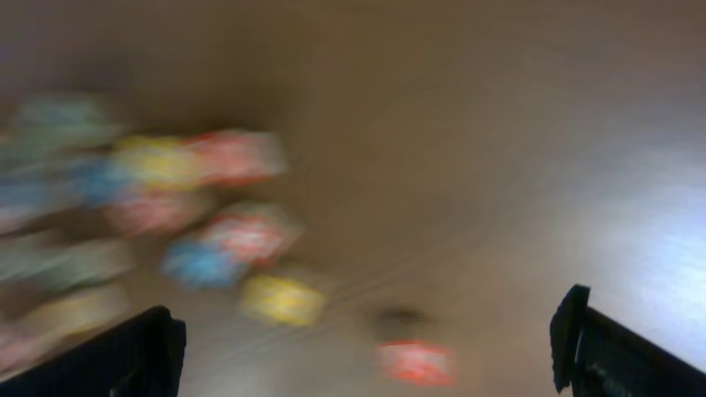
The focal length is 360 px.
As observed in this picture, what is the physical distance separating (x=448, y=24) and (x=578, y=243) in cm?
16.6

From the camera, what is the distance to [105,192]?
0.262 meters

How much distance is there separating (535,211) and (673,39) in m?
0.120

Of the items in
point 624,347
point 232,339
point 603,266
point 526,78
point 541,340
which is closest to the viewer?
point 624,347

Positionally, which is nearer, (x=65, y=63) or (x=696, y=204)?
(x=696, y=204)

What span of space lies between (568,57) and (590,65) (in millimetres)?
14

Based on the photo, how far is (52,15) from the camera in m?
0.264

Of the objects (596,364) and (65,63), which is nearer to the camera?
(596,364)

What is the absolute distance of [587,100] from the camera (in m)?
0.215

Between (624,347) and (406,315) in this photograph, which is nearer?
(624,347)

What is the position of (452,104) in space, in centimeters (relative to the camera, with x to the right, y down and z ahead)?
(6.6, -6.0, 23.0)

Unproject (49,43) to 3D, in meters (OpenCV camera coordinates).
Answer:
(-0.229, -0.117, 0.270)

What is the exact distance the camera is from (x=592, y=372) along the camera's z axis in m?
0.079

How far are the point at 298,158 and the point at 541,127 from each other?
16.2cm

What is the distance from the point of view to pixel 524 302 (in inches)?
10.02

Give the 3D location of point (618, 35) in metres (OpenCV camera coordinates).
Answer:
(0.155, -0.093, 0.204)

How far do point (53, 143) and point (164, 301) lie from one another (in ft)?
0.518

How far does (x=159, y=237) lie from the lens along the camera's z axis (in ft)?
0.976

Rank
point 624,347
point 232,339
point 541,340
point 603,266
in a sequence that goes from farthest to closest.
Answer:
point 232,339 > point 541,340 > point 603,266 > point 624,347

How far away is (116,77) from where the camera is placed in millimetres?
268

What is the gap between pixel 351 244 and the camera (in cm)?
26.7

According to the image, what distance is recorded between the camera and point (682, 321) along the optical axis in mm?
238

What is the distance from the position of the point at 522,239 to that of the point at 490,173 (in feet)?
0.170
